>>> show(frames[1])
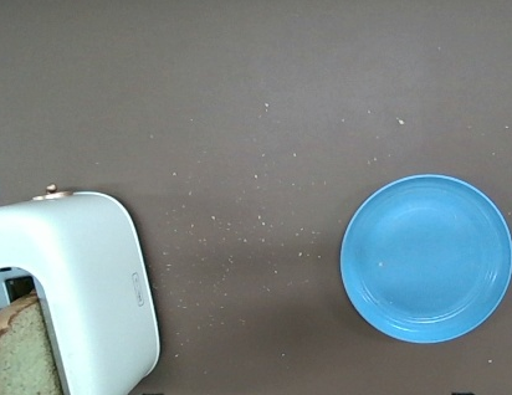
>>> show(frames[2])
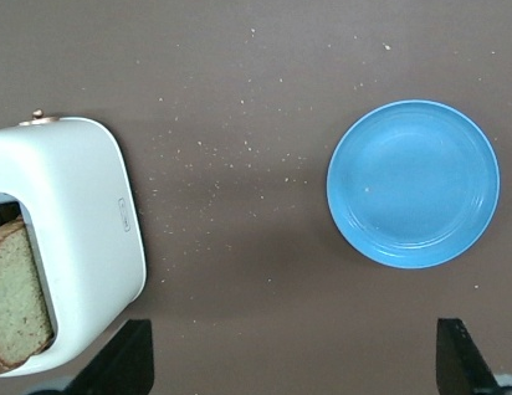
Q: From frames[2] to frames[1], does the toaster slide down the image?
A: Yes
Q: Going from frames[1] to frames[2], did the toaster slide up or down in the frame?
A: Up
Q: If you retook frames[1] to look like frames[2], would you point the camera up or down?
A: Down
